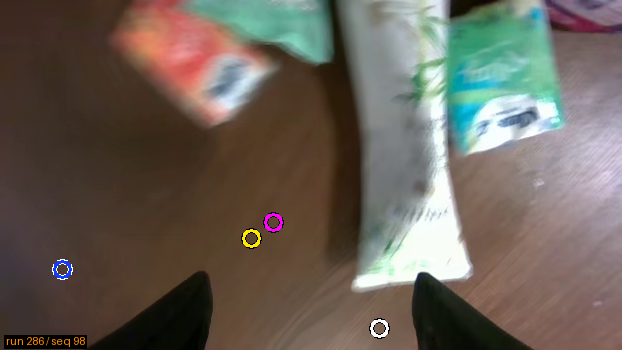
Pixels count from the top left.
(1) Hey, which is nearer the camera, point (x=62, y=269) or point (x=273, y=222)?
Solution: Comparing point (x=62, y=269) and point (x=273, y=222), the smaller distance from the camera belongs to point (x=273, y=222).
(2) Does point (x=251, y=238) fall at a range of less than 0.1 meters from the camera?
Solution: No.
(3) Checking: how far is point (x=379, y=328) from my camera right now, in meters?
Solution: The range from the camera to point (x=379, y=328) is 0.261 meters.
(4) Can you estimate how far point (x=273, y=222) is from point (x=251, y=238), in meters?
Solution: Straight-line distance, point (x=251, y=238) to point (x=273, y=222): 0.025 meters.
